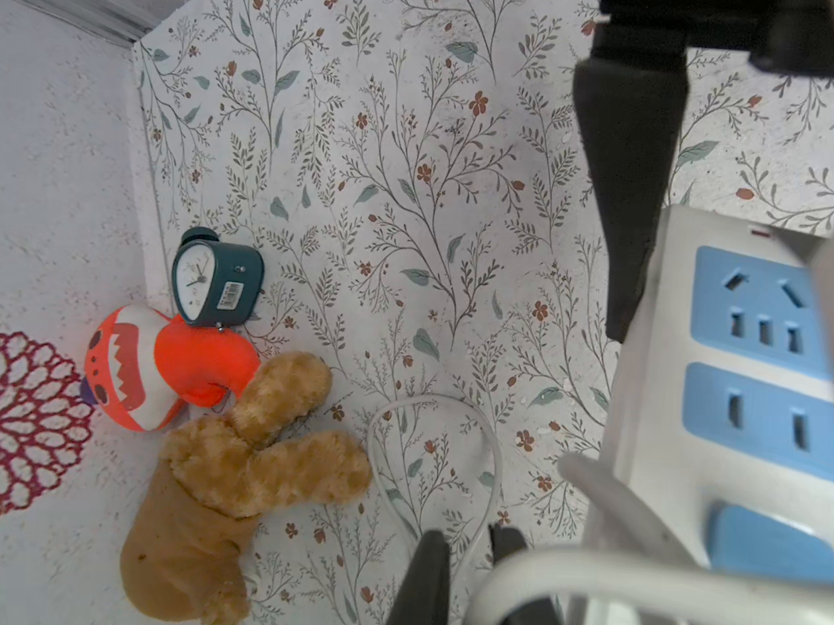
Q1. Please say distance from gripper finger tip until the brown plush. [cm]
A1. Approx. 39.5 centimeters.

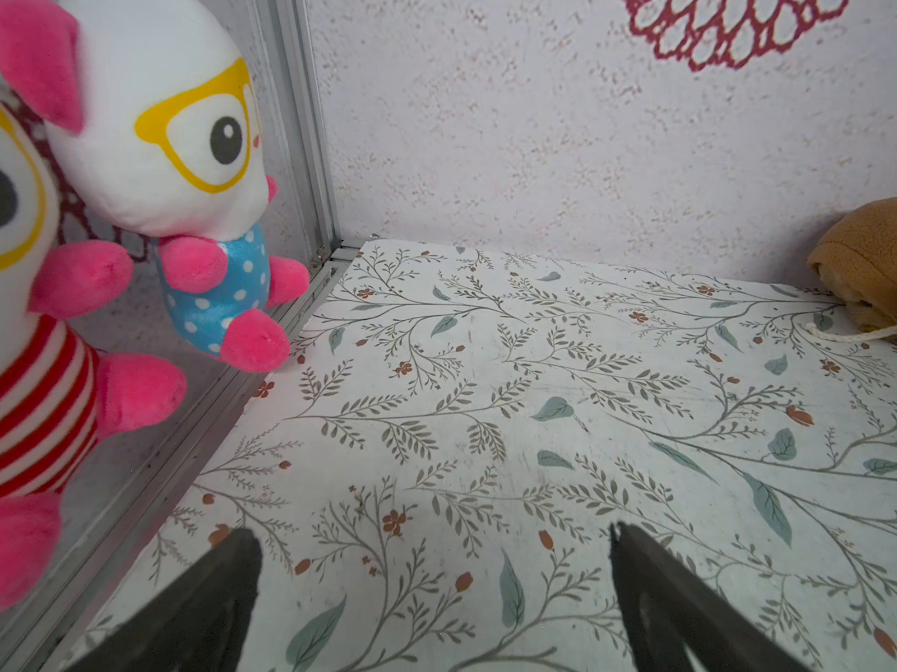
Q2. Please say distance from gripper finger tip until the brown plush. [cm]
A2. Approx. 42.4 centimeters.

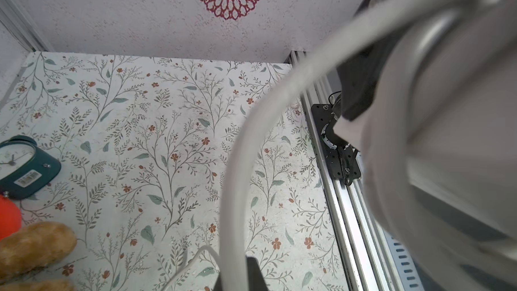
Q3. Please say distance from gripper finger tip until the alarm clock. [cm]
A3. Approx. 42.9 centimeters.

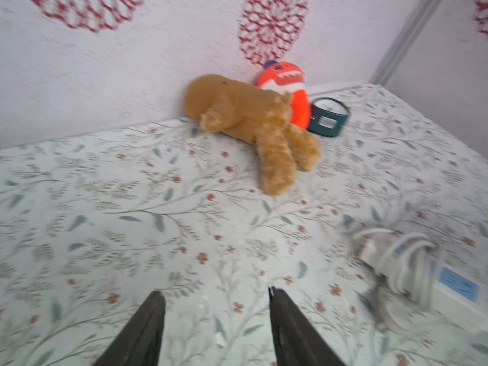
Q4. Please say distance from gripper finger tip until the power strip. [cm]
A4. Approx. 31.5 centimeters.

